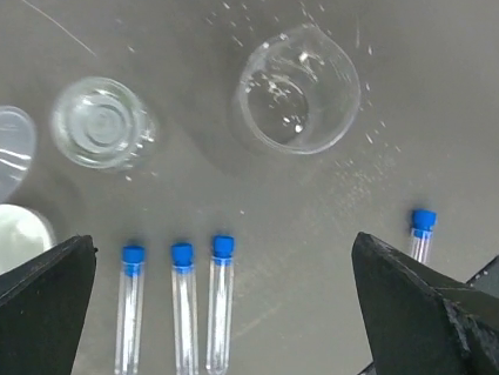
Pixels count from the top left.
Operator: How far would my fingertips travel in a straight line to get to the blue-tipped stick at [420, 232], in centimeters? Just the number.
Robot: 19.0
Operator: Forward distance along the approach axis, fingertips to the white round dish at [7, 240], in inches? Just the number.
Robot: 2.2
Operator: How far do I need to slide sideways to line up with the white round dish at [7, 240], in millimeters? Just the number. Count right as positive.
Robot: -117
